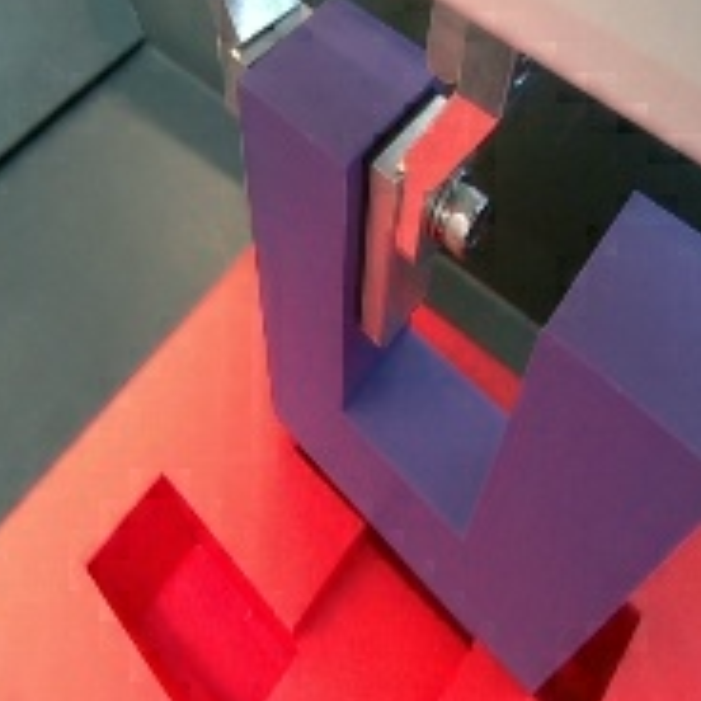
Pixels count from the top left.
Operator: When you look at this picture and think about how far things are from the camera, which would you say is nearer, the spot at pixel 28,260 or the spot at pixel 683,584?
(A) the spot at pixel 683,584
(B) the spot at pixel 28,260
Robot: A
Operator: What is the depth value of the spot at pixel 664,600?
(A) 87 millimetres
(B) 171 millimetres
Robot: B
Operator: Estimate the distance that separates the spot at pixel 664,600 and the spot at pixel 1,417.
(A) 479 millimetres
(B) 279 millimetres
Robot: B
